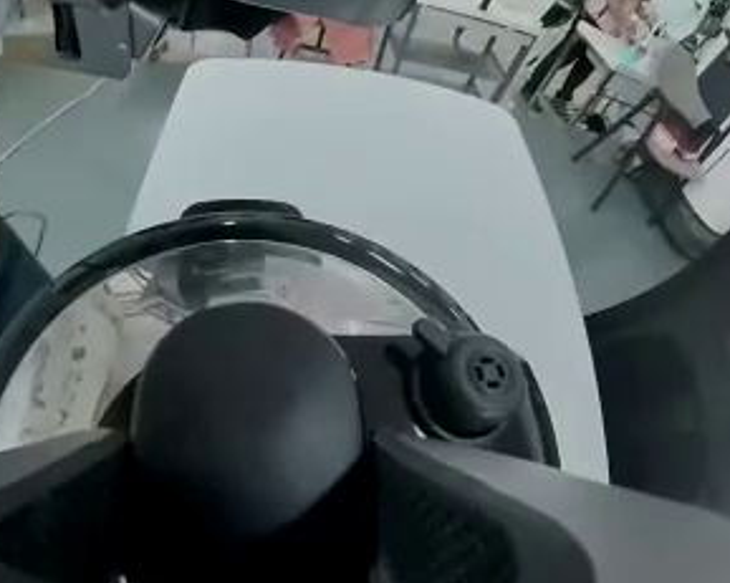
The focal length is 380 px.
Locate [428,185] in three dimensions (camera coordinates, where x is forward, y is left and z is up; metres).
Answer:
(0.579, -0.099, 0.158)

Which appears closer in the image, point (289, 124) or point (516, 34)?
point (289, 124)

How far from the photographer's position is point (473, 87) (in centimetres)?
244.0

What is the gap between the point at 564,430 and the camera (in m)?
0.468

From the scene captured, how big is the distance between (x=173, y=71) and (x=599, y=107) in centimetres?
289.7

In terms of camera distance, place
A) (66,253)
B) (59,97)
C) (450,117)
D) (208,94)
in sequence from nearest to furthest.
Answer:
(208,94) < (450,117) < (66,253) < (59,97)

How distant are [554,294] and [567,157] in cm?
204.1

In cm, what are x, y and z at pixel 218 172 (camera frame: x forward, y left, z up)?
(48.0, 19.7, 16.4)

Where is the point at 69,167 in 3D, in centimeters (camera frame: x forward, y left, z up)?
(136.2, 135.2, 56.8)

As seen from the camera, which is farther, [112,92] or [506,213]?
[112,92]

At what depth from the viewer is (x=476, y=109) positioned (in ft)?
2.319

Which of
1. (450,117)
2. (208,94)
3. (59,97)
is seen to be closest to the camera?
(208,94)

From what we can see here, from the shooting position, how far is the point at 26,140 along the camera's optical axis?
1334mm

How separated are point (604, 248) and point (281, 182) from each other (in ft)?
6.481

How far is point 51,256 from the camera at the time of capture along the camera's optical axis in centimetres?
119.4

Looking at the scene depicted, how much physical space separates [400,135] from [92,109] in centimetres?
185.5

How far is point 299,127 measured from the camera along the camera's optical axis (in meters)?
0.561

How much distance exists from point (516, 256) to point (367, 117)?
323 millimetres

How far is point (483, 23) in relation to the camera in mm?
1773

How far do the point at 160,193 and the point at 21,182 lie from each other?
1.578m

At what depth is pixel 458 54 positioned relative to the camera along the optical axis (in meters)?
2.294

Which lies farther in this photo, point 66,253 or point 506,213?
point 66,253

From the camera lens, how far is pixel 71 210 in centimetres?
129.5
